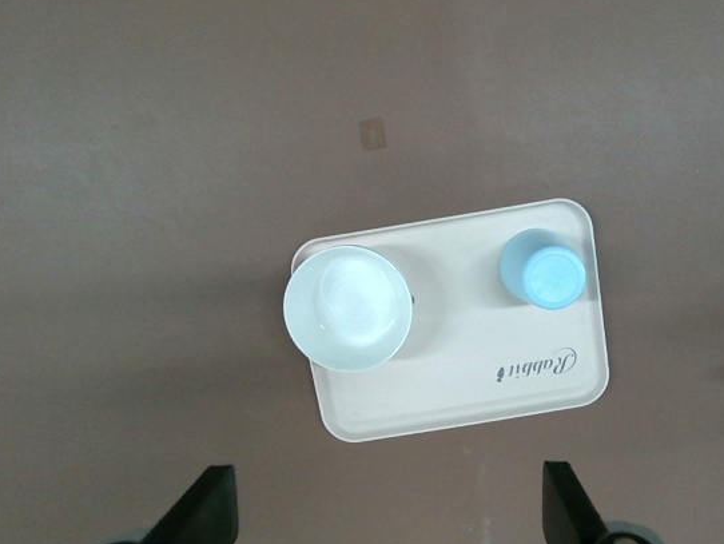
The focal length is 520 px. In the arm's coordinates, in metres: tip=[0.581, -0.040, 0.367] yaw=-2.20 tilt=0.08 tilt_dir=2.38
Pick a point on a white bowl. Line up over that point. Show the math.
White bowl: pixel (347, 308)
Where the gripper would land: (418, 275)
Offset right in the picture ≈ -0.071 m
Offset up in the picture ≈ -0.028 m
Picture right, in the arm's axes = (cos(yaw), sin(yaw)) = (cos(-2.20), sin(-2.20)) = (-0.589, -0.808)
Picture up, in the arm's axes = (-sin(yaw), cos(yaw)) = (0.808, -0.589)
Move = offset right · picture right + offset up · picture up = -0.071 · (-0.589, -0.808) + (-0.028) · (0.808, -0.589) = (0.019, 0.074) m
New position = tip + move = (0.581, -0.040) + (0.019, 0.074) = (0.600, 0.034) m
Length of the move = √(0.019² + 0.074²) = 0.076 m
Already lined up (within 0.02 m)? 0.076 ≥ 0.02, so no
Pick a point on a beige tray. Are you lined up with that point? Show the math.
Beige tray: pixel (449, 406)
Where the gripper would land: (418, 275)
Offset right in the picture ≈ 0.030 m
Offset up in the picture ≈ -0.143 m
Picture right, in the arm's axes = (cos(yaw), sin(yaw)) = (cos(-2.20), sin(-2.20)) = (-0.589, -0.808)
Picture up, in the arm's axes = (-sin(yaw), cos(yaw)) = (0.808, -0.589)
Move = offset right · picture right + offset up · picture up = 0.030 · (-0.589, -0.808) + (-0.143) · (0.808, -0.589) = (-0.133, 0.060) m
New position = tip + move = (0.581, -0.040) + (-0.133, 0.060) = (0.448, 0.020) m
Length of the move = √((-0.133)² + 0.060²) = 0.146 m
Lined up (within 0.02 m)? 0.146 ≥ 0.02, so no
